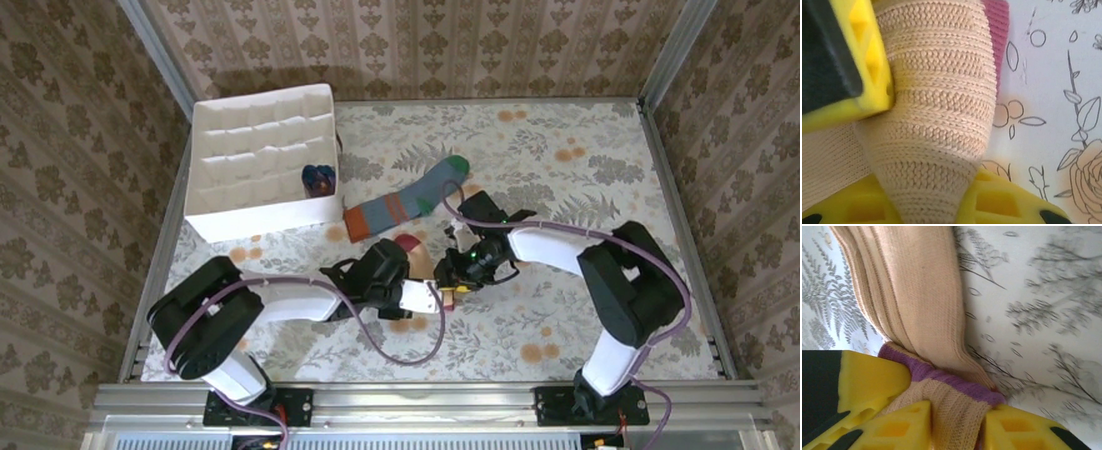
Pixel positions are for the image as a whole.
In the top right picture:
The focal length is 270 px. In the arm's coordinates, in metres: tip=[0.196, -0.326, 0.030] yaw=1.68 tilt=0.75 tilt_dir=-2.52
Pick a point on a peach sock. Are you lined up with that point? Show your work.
Peach sock: pixel (940, 76)
Going straight down, the gripper lands at: (946, 175)
Gap right in the image ≈ 0.015 m (as if seen from straight overhead; perspective puts the point's pixel left of the landing spot)
Gap up in the image ≈ 0.032 m
Image right, in the arm's axes = (cos(yaw), sin(yaw)) = (cos(1.68), sin(1.68)) = (-0.109, 0.994)
Image up, in the arm's axes = (-sin(yaw), cos(yaw)) = (-0.994, -0.109)
Move = gap right × image right + gap up × image up = 0.015 × (-0.109, 0.994) + 0.032 × (-0.994, -0.109) = (-0.033, 0.011) m
Goal = tip + move = (0.196, -0.326) + (-0.033, 0.011) = (0.163, -0.315) m
Length of the move = √((-0.033)² + 0.011²) = 0.035 m
Lined up (within 0.02 m)? 0.035 ≥ 0.02, so no
